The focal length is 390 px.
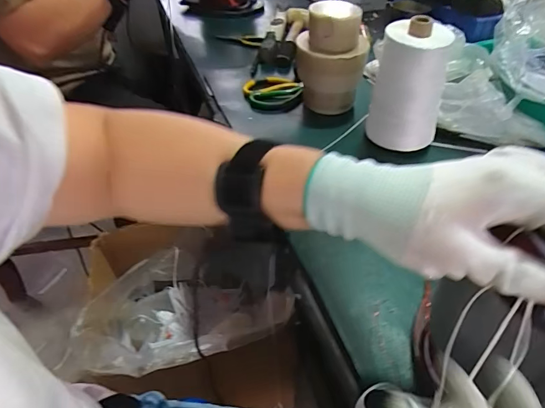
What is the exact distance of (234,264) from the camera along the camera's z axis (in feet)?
3.136

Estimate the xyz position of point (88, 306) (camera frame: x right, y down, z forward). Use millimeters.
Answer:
(-323, 185, 721)

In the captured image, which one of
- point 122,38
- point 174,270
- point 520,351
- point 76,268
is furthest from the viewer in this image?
point 76,268

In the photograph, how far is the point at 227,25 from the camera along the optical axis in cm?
107.1

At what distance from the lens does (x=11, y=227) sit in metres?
0.254

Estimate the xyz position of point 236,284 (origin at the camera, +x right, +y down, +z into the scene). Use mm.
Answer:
(-85, 204, 971)

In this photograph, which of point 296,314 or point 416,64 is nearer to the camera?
point 416,64

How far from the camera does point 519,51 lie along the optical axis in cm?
58.5

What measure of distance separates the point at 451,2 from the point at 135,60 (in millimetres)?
924

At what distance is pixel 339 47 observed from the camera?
0.606 metres

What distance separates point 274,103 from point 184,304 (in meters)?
0.525

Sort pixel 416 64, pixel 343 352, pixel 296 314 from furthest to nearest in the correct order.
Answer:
pixel 296 314, pixel 416 64, pixel 343 352

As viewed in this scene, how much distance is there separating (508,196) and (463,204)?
23 millimetres

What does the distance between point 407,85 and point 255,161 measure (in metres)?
0.351

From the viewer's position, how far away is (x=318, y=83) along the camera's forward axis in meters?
0.624

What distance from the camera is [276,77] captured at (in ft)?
2.516

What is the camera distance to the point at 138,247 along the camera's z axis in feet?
3.050

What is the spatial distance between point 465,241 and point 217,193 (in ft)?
0.548

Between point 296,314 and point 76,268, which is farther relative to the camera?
point 76,268

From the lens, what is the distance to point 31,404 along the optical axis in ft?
0.643

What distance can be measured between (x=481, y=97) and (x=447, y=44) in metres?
0.110

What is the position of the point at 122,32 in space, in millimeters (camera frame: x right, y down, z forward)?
(-449, -519, 1286)

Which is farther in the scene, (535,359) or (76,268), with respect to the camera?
(76,268)
